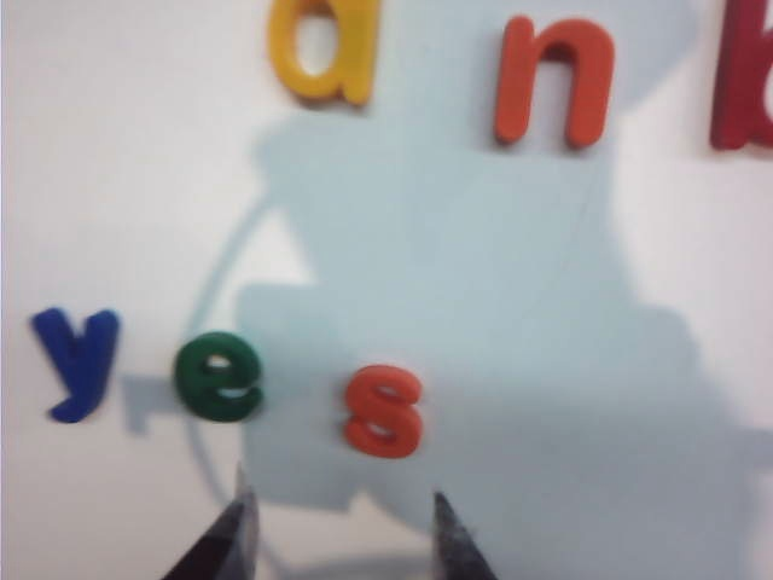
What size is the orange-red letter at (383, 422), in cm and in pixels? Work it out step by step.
Real span ≈ 2.4 cm
Edges: (383, 366), (383, 457)
Span in pixels = 457 - 366 = 91 px
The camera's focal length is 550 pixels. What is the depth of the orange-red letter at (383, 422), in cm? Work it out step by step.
Distance = focal length × real span / span in pixels = 550 × 2.4 / 91 = 14.5 cm
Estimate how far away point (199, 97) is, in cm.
12.7
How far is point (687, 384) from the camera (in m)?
0.13
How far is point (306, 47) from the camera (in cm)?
12.0
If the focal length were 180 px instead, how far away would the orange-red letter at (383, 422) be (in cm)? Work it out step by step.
Distance = focal length × real span / span in pixels = 180 × 2.4 / 91 = 4.7 cm
